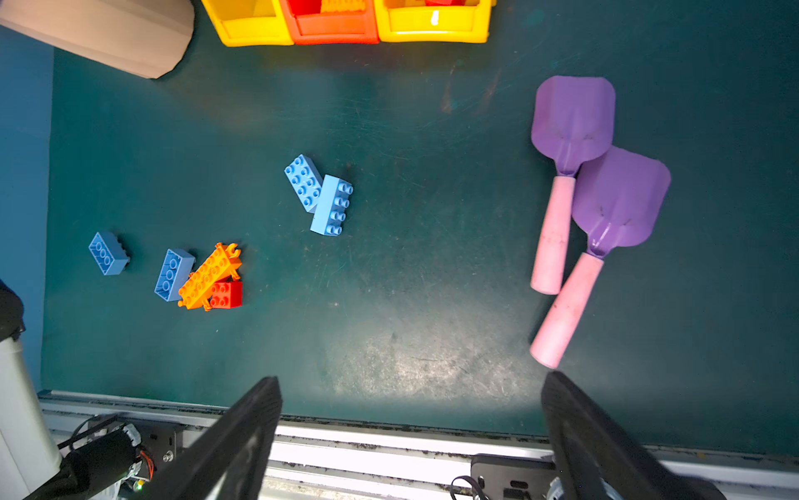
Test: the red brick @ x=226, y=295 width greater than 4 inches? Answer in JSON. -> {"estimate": false}
